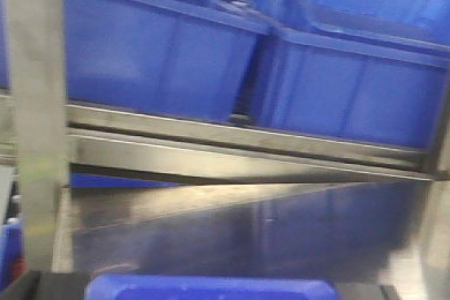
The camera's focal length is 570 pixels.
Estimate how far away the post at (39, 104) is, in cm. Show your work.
Real size ≈ 6.0 cm
Edges: (12, 106), (64, 103)
Size in the image = √((64 − 12)² + (106 − 103)²) = 52 px
Depth = focal length × real size / size in the image = 570 × 6.0 / 52 = 65.8 cm
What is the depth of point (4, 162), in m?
0.750
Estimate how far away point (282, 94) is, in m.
0.855
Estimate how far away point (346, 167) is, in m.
0.869
